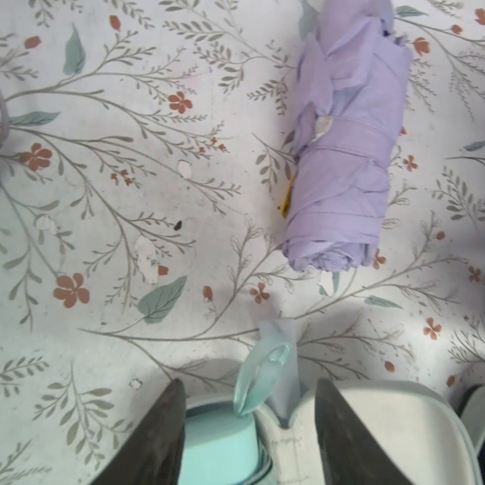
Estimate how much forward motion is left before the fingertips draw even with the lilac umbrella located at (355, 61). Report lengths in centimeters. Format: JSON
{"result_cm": 10.7}
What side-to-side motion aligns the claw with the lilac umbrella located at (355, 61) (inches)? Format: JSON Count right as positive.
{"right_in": 2.1}
